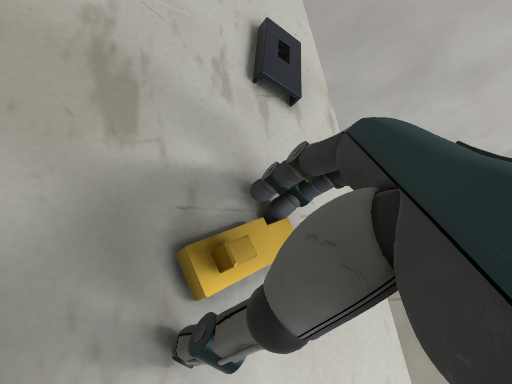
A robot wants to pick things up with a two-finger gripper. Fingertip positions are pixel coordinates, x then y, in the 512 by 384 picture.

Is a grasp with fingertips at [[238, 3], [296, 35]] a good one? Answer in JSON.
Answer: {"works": false, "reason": "misses"}

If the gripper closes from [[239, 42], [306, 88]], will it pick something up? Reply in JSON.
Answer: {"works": true}

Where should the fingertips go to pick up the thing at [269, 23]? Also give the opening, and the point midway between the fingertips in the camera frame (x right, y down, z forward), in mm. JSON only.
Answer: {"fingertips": [[244, 58], [302, 72]], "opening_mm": 73, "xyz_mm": [18, -113, 297]}

